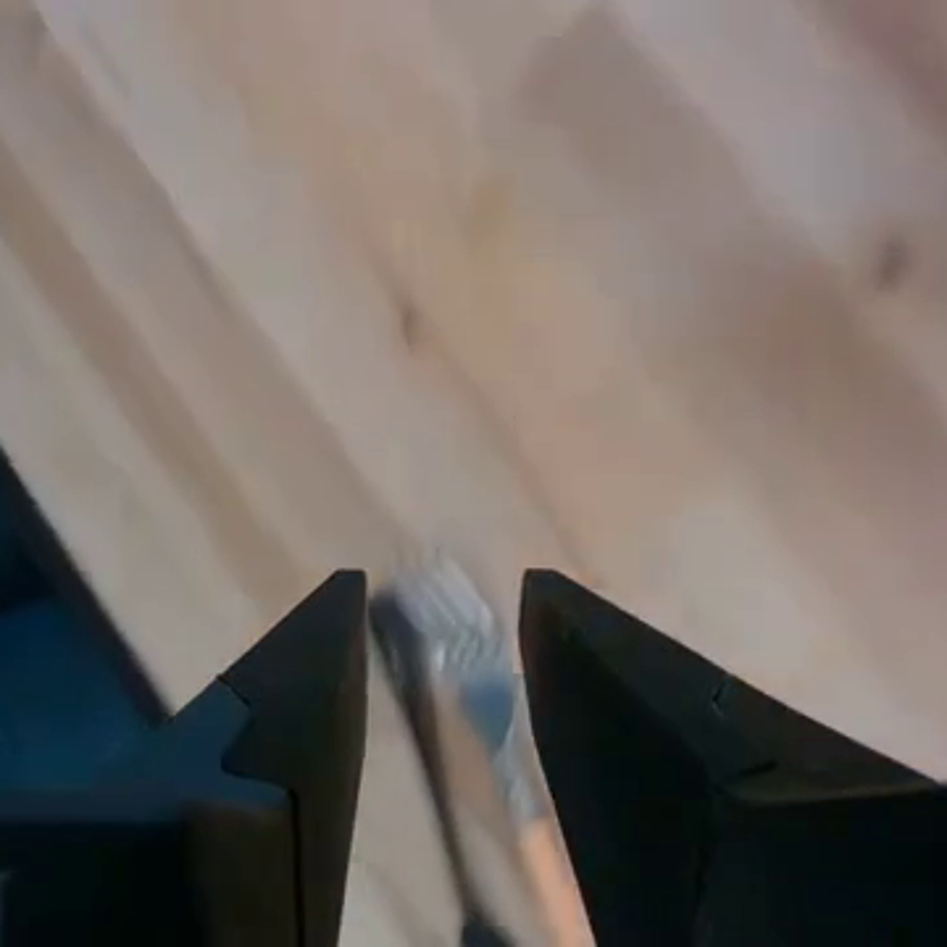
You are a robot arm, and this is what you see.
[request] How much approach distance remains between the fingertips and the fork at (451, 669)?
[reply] 132 mm
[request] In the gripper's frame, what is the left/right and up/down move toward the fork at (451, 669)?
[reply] right 10 mm, down 95 mm
